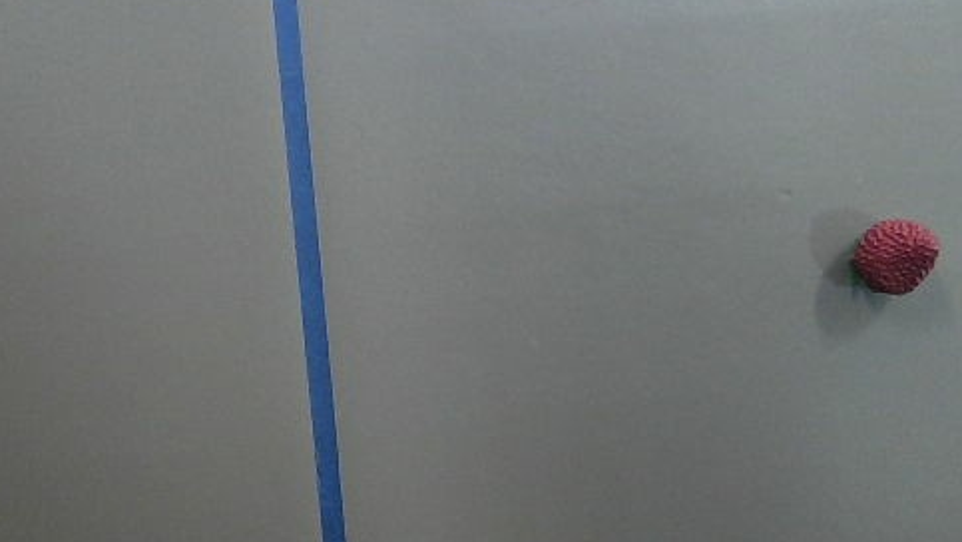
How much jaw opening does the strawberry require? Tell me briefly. In reality, the strawberry is 3.1 centimetres wide.
